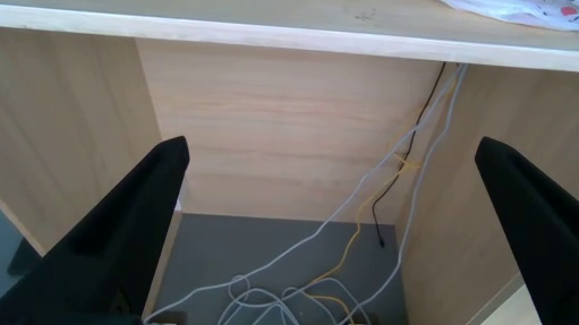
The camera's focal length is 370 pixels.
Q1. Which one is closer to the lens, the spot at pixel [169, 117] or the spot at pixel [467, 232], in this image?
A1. It looks like the spot at pixel [467, 232] is nearer.

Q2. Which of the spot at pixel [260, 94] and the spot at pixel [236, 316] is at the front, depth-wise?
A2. Should be the spot at pixel [260, 94].

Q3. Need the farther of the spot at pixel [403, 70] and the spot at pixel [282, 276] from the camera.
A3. The spot at pixel [282, 276] lies farther out.

